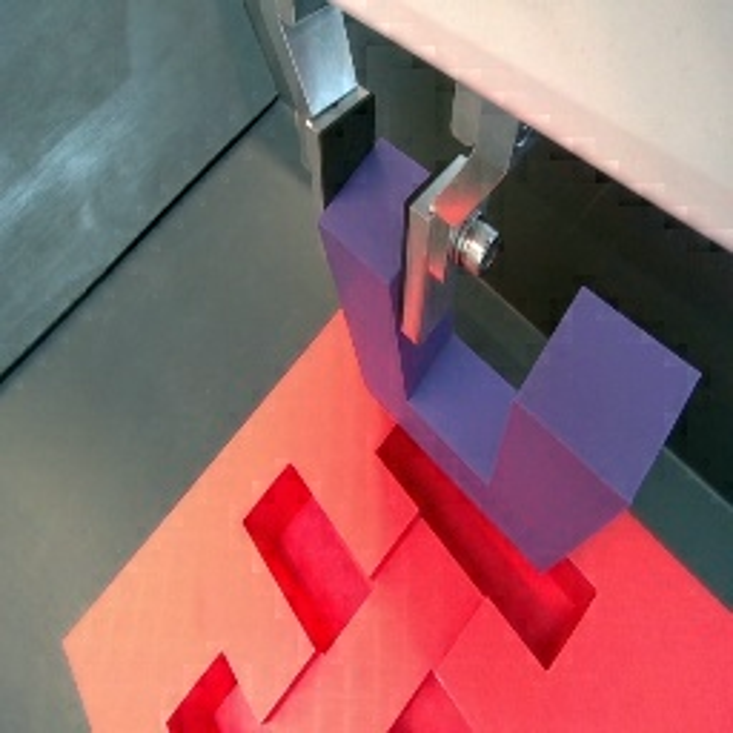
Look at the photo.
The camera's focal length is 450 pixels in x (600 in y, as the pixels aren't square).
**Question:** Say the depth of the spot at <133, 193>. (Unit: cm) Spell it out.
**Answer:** Thirty-nine centimetres

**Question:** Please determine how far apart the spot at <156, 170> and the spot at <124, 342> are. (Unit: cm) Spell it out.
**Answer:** Twelve centimetres

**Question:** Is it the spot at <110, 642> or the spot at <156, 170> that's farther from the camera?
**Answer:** The spot at <156, 170>

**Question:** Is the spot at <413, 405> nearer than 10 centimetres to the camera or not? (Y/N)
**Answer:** N

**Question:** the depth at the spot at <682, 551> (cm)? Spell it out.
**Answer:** Twenty-three centimetres

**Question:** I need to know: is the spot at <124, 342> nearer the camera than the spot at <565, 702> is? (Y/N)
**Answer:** N

